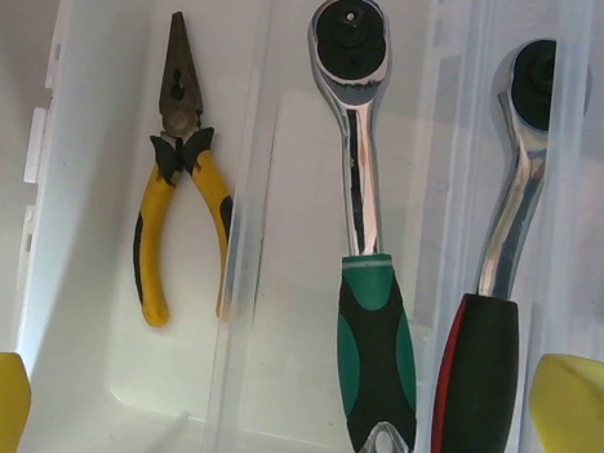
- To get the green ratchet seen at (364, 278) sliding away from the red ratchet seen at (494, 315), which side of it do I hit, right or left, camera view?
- right
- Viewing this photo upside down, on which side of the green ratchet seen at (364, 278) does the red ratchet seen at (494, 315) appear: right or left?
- left
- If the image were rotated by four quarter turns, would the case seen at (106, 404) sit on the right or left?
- left
